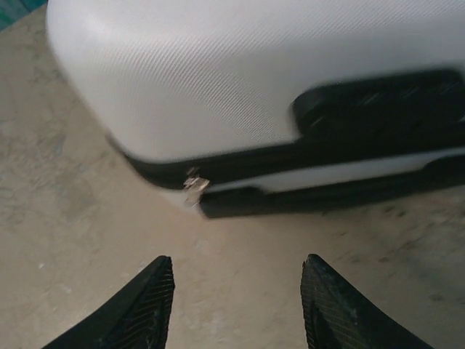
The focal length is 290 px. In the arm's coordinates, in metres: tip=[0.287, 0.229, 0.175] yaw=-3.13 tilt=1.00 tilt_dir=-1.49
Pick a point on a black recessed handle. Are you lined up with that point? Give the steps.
Black recessed handle: pixel (385, 105)
Spot straight below the gripper: (260, 308)
Error right in the picture ~ 0.069 m
Error up in the picture ~ 0.073 m
Picture right, in the arm's axes = (cos(yaw), sin(yaw)) = (cos(-3.13), sin(-3.13)) = (-1.000, -0.012)
Picture up, in the arm's axes = (-sin(yaw), cos(yaw)) = (0.012, -1.000)
Move = error right * picture right + error up * picture up = 0.069 * (-1.000, -0.012) + 0.073 * (0.012, -1.000) = (-0.068, -0.074) m
Target = tip + move = (0.287, 0.229) + (-0.068, -0.074) = (0.219, 0.155) m
Length of the move = sqrt((-0.068)**2 + (-0.074)**2) = 0.100 m
Lined up (within 0.02 m)? 0.100 >= 0.02, so no
